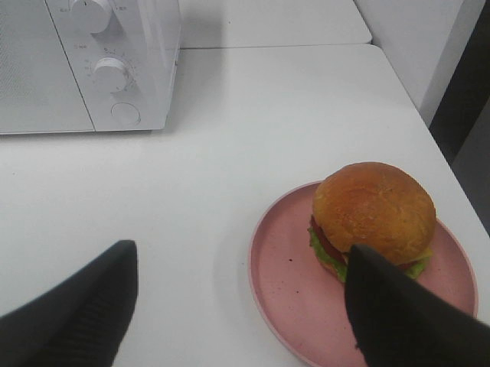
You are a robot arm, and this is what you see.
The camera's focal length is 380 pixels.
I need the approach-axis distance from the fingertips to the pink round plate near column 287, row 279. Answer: 20.3 cm.
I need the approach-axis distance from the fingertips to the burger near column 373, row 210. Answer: 16.9 cm.
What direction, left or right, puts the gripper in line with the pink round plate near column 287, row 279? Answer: Right.
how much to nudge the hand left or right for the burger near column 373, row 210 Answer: 10.5 cm to the right.
